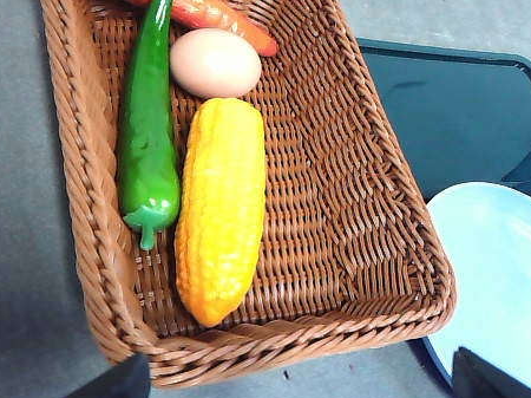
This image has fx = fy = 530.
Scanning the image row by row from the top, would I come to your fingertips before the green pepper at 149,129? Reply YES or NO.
NO

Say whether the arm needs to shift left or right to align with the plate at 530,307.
right

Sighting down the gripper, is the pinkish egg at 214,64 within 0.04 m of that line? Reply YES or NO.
NO

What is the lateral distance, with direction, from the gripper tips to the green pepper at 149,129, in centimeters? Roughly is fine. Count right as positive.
-9

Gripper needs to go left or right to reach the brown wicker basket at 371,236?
right

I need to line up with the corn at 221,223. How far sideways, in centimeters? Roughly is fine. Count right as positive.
-4

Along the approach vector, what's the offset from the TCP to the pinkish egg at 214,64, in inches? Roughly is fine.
10

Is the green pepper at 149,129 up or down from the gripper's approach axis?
up

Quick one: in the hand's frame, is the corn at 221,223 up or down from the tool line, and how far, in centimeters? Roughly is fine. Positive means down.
2

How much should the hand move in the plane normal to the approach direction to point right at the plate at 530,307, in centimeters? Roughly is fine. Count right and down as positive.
17, 13

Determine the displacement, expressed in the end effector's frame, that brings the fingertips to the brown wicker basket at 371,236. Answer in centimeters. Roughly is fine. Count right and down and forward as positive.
4, 5, 21

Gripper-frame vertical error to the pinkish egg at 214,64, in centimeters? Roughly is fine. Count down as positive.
-5

